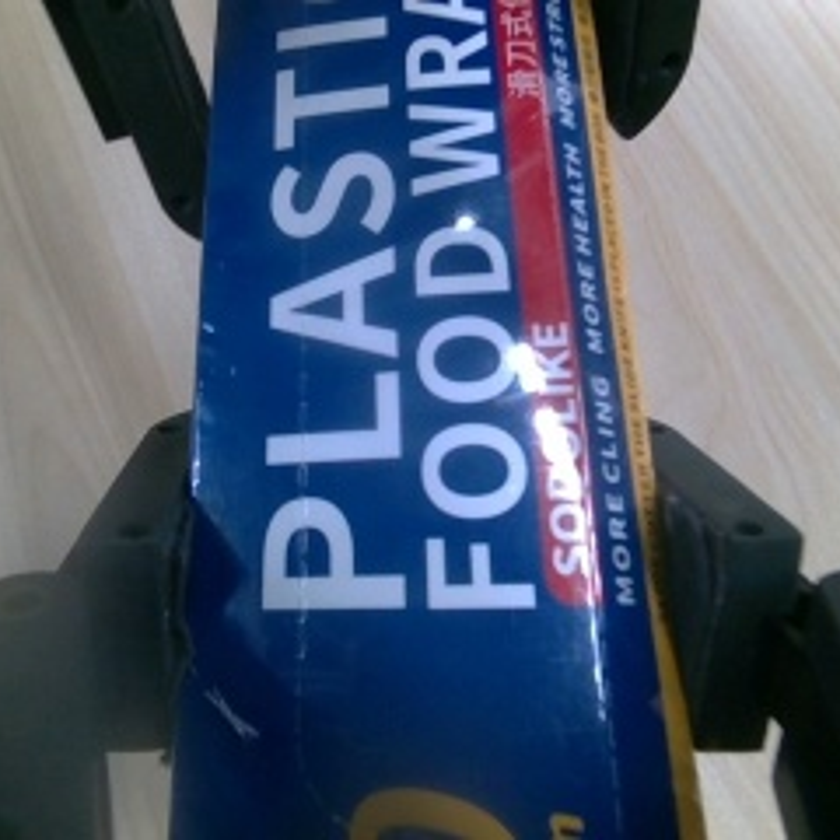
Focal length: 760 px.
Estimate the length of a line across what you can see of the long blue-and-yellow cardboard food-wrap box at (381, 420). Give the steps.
True span ≈ 4.6 cm
Endpoints: (197, 420), (642, 420)
Apparent span = 642 - 197 = 445 px
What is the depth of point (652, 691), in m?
0.07
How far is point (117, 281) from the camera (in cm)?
22.7
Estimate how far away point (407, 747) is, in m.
0.07
